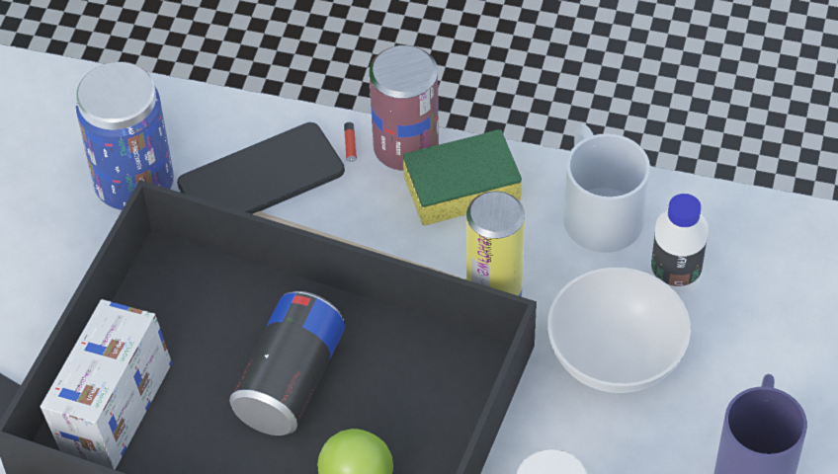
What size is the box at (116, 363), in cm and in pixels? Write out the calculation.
Physical span: about 14.5 cm
Edge pixels: (69, 453), (145, 311)
Span in pixels = sqrt((145 - 69)^2 + (453 - 311)^2) = 161 px
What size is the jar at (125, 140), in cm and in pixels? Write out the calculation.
Physical span: about 12.1 cm
Edge pixels: (108, 63), (136, 184)
Span in pixels = sqrt((136 - 108)^2 + (184 - 63)^2) = 124 px
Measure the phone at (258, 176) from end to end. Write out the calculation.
Physical span: about 13.9 cm
Edge pixels: (205, 199), (332, 146)
Span in pixels = sqrt((332 - 205)^2 + (199 - 146)^2) = 138 px
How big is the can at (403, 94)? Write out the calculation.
Physical span: about 10.7 cm
Edge pixels: (402, 45), (405, 152)
Span in pixels = sqrt((405 - 402)^2 + (152 - 45)^2) = 107 px
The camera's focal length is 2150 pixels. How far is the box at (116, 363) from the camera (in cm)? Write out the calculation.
Distance = focal length * physical span / span in pixels = 2150 * 14.5 / 161 = 193.6 cm
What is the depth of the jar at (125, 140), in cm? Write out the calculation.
Distance = focal length * physical span / span in pixels = 2150 * 12.1 / 124 = 209.8 cm
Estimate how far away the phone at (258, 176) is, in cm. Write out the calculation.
Distance = focal length * physical span / span in pixels = 2150 * 13.9 / 138 = 216.6 cm
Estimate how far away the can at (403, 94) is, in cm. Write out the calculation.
Distance = focal length * physical span / span in pixels = 2150 * 10.7 / 107 = 215.0 cm
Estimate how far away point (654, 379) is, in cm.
193.6
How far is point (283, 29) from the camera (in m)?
3.108
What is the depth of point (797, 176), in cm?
293.5
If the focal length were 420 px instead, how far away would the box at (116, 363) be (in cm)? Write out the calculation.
Distance = focal length * physical span / span in pixels = 420 * 14.5 / 161 = 37.8 cm
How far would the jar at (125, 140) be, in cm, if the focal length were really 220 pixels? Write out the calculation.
Distance = focal length * physical span / span in pixels = 220 * 12.1 / 124 = 21.5 cm
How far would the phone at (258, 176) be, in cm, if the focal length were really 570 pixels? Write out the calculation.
Distance = focal length * physical span / span in pixels = 570 * 13.9 / 138 = 57.4 cm
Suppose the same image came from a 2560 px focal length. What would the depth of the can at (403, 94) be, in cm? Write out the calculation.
Distance = focal length * physical span / span in pixels = 2560 * 10.7 / 107 = 256.0 cm
